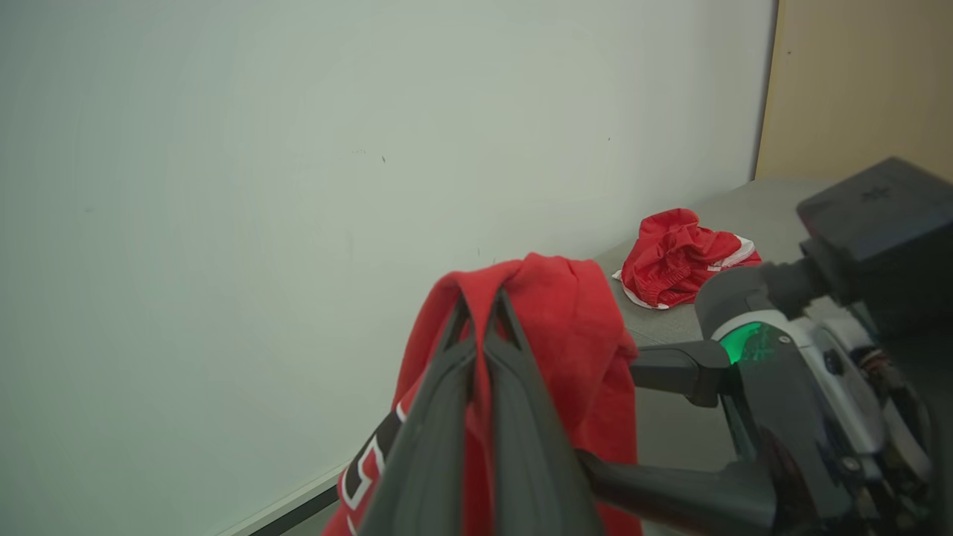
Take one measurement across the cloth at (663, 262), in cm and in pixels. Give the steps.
Actual size ≈ 17.7 cm
Endpoints: (623, 287), (718, 231)
Size in the image = √((718 - 623)² + (287 - 231)²) = 110 px
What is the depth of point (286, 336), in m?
0.56
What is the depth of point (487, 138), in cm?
66.3
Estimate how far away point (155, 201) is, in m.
0.42
